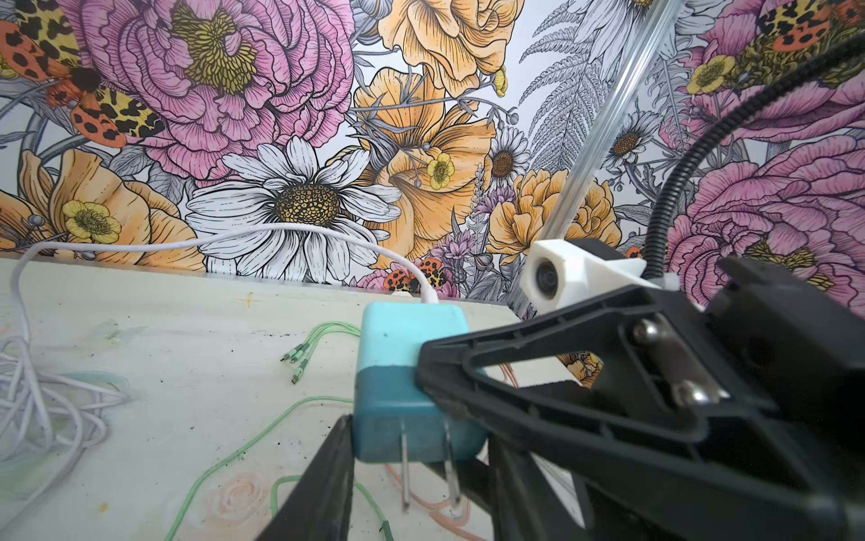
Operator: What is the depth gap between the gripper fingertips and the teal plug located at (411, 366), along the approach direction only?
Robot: 8 millimetres
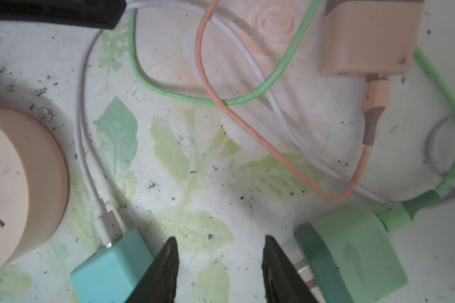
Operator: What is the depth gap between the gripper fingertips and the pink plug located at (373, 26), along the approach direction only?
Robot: 53 millimetres
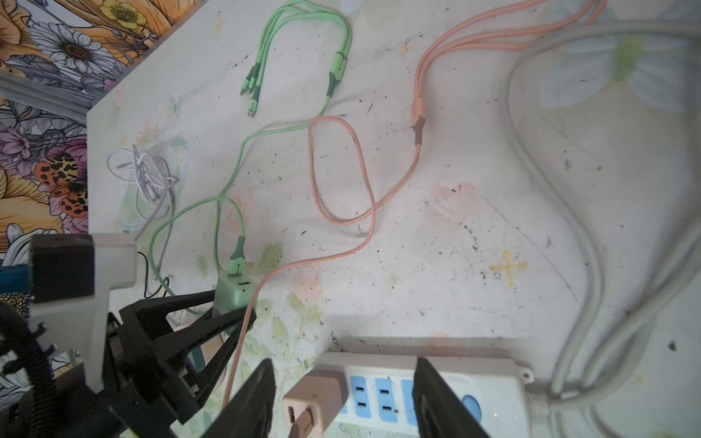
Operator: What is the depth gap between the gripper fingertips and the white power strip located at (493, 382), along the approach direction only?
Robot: 48 millimetres
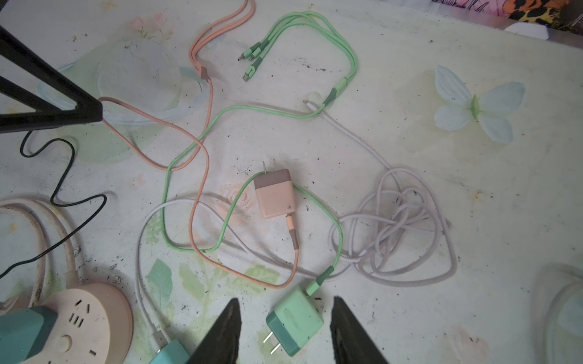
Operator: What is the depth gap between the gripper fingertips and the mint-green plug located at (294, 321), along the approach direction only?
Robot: 62 millimetres
